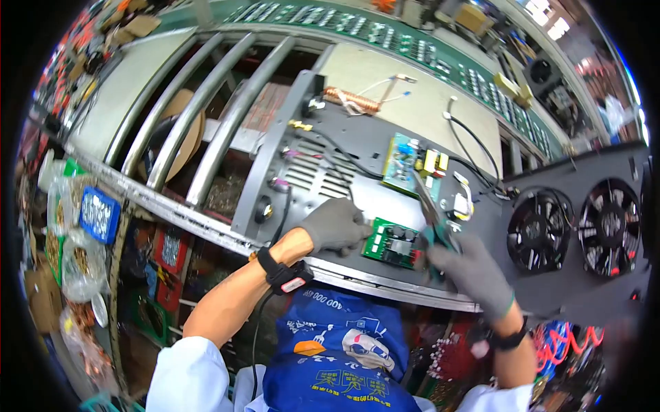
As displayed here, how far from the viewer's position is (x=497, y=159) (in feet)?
1.613

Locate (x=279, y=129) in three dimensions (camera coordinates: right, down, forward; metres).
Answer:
(-0.091, -0.130, 0.313)

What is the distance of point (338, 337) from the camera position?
0.399 metres

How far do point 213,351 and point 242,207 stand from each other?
0.228 meters

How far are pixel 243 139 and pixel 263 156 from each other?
0.422m

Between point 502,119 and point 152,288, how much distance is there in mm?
1512

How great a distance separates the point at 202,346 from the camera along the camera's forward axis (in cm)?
20.6

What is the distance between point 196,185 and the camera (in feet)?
1.276

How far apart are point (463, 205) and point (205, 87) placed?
0.712 m

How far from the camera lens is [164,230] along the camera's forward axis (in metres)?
0.626

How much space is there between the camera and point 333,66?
1.489ft

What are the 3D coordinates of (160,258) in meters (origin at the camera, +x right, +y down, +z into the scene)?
(-0.695, 0.192, 0.603)

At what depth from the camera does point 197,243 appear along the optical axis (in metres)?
0.731

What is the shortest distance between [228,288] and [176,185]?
146.1 cm

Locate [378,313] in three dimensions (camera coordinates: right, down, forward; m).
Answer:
(0.102, 0.249, 0.461)

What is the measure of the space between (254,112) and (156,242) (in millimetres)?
712

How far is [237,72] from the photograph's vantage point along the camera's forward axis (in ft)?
4.171

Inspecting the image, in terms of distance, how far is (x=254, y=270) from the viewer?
10.53 inches
